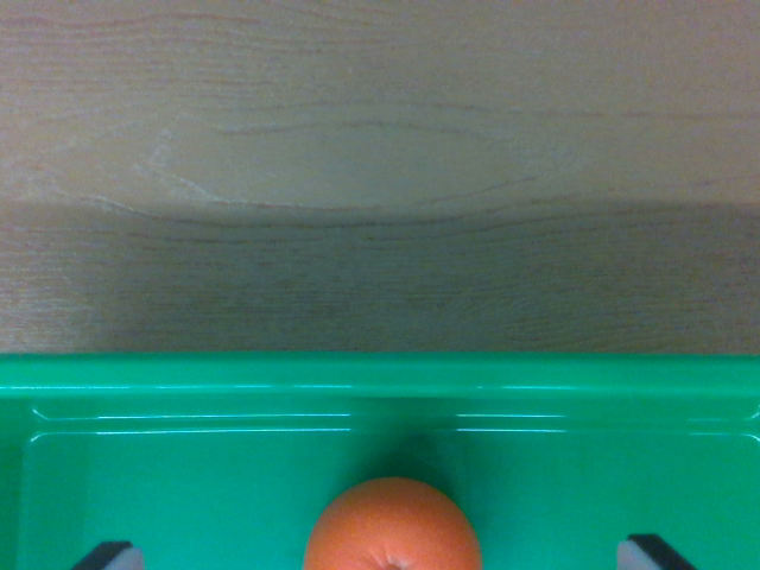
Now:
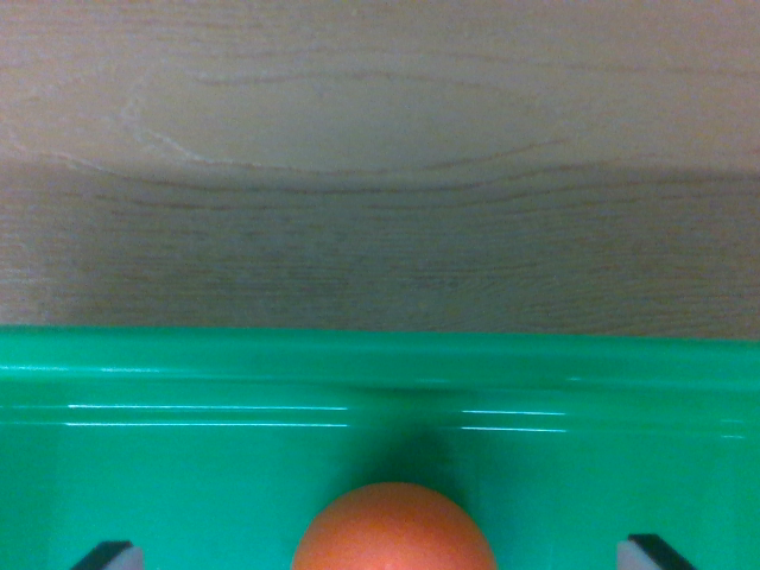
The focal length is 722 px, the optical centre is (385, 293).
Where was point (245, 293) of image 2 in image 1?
[259, 316]
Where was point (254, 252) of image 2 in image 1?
[267, 280]
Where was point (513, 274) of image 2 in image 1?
[493, 295]
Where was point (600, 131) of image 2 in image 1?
[566, 169]
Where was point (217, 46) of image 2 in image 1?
[232, 101]
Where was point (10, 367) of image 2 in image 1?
[84, 388]
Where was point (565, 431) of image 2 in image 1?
[540, 431]
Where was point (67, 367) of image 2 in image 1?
[129, 387]
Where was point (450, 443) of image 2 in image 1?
[440, 443]
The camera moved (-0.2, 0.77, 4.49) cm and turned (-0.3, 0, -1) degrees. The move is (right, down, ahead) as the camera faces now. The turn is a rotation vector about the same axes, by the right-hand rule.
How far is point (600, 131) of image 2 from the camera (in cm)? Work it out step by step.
In image 1: (566, 169)
Lens distortion: small
Without the rotation = (566, 169) rotated by (0.3, 0, 1) degrees = (568, 168)
Disparity in y = 168 − 131 = 37 px
Pixels from centre = 168 − 293 = -125 px
Depth = (focal length × move down − pixels from centre × move ahead) ÷ disparity = (722 × 0.77 − (-125) × 4.49) ÷ 37 = (555.94 − (-561.25)) ÷ 37 = 1117.19 ÷ 37 = 30.2 cm
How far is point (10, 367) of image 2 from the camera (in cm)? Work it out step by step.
In image 1: (84, 388)
Lens distortion: small
Without the rotation = (84, 388) rotated by (0.3, 0, 1) degrees = (83, 379)
Disparity in x = 83 − 10 = 73 px
Pixels from centre = 83 − 385 = -302 px
Depth = (focal length × move right − pixels from centre × move ahead) ÷ disparity = (722 × (-0.2) − (-302) × 4.49) ÷ 73 = (-144.4 − (-1355.98)) ÷ 73 = 1211.58 ÷ 73 = 16.6 cm
